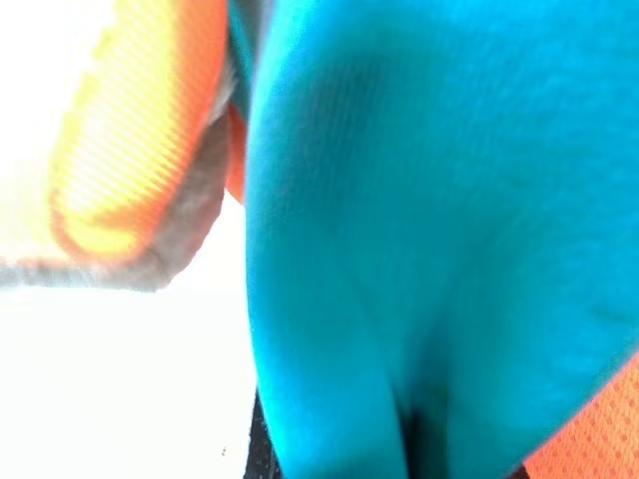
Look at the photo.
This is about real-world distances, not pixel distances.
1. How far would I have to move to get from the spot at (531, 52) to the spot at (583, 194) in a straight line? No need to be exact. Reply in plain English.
About 1 inch.
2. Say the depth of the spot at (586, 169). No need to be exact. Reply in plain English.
It's 3 inches away.
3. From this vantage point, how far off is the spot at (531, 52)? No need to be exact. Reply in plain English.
3 inches or so.
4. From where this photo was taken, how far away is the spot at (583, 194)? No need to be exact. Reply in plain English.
I'd say 3 inches.
